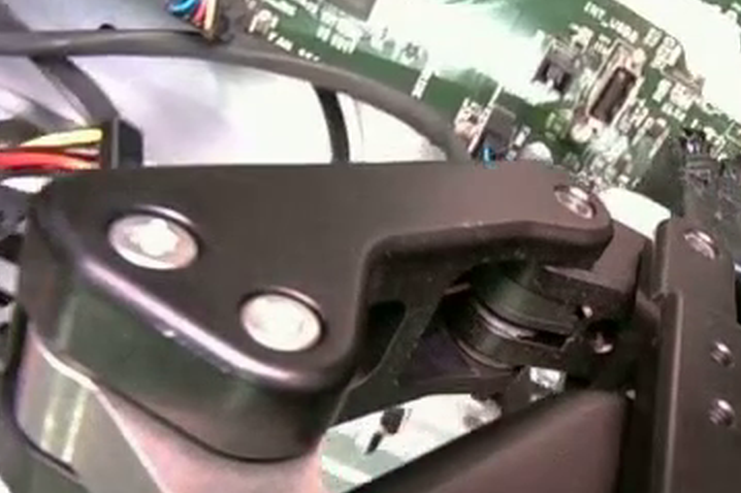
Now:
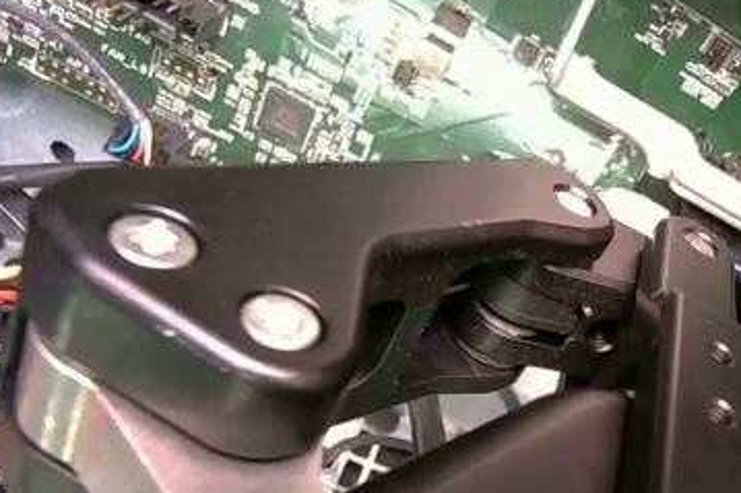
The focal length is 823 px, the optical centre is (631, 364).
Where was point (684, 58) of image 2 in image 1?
out of view
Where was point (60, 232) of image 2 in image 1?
on the gripper
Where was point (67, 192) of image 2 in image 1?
on the gripper
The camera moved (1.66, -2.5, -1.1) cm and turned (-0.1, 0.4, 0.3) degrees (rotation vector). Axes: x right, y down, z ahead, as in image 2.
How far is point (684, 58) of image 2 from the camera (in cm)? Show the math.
In image 1: out of view, so can't triangulate
Depth by eye ≈ 17.3 cm
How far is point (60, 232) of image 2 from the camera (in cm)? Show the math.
In image 1: it moves with the camera, so can't triangulate
Depth by eye ≈ 6.8 cm
